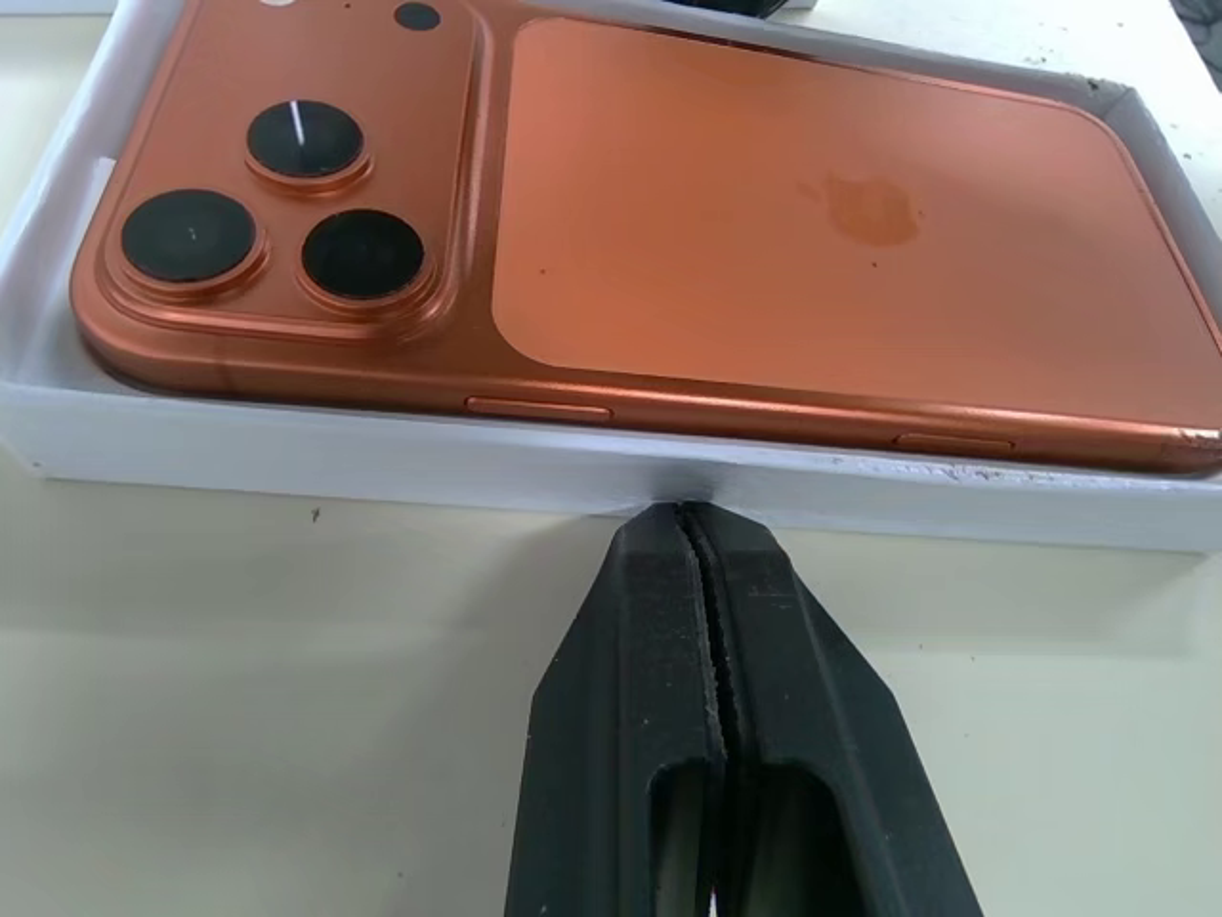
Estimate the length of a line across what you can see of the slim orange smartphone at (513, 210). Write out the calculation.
Actual size ≈ 15.0 cm
Edges: (113, 178), (1183, 264)
Size in pixels = √((1183 - 113)² + (264 - 178)²) = 1073 px
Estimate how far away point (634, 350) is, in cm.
8.7
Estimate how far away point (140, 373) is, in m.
0.08
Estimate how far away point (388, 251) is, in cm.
8.5
